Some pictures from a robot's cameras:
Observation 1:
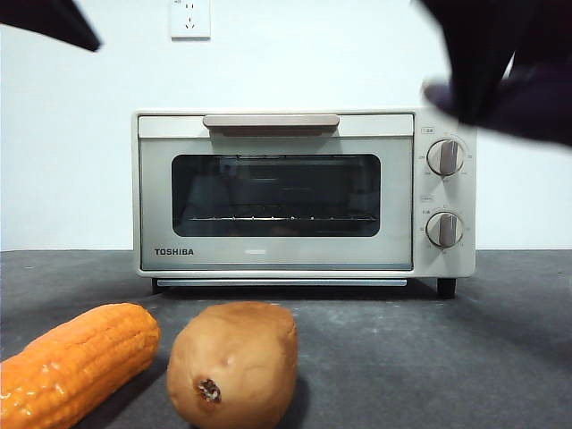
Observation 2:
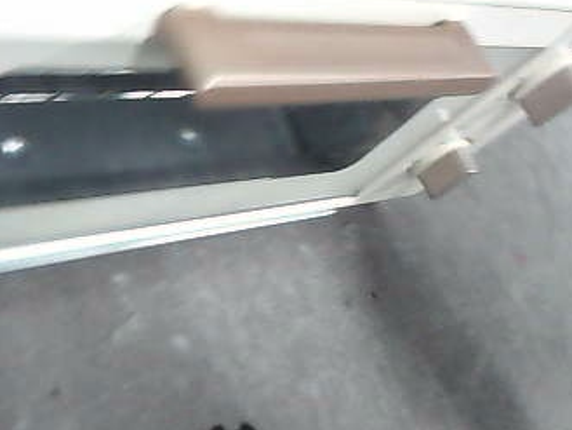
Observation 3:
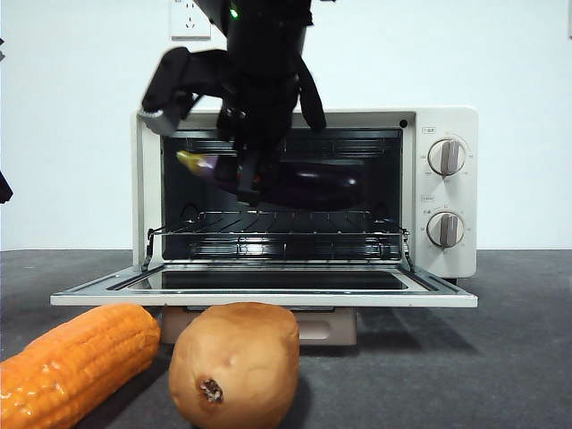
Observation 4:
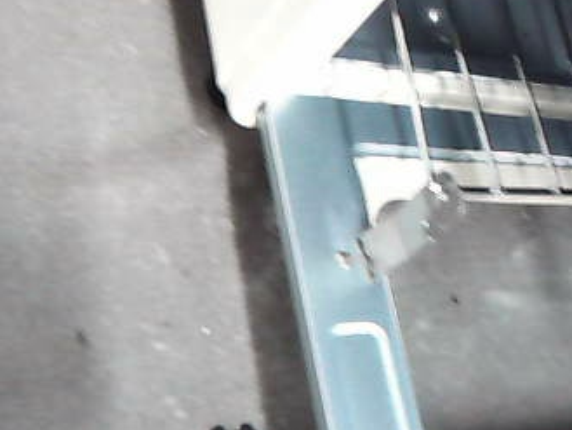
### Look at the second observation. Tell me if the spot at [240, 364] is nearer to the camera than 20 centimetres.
no

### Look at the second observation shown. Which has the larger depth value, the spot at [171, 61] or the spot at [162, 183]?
the spot at [162, 183]

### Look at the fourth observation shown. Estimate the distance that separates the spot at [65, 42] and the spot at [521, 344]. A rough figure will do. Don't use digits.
twenty-one centimetres

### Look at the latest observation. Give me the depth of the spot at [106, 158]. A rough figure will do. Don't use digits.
twenty-seven centimetres

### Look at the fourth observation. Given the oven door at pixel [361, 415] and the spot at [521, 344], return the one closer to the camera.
the oven door at pixel [361, 415]

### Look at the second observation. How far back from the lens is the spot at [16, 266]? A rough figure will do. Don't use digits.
thirty-six centimetres

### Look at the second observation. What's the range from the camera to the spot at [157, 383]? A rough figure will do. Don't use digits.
thirty-eight centimetres

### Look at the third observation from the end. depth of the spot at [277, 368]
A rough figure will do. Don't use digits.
forty-three centimetres

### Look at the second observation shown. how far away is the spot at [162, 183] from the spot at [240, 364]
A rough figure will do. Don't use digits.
twelve centimetres

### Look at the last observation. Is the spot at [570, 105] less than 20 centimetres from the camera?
no

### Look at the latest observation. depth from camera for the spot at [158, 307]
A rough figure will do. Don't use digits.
twenty-five centimetres

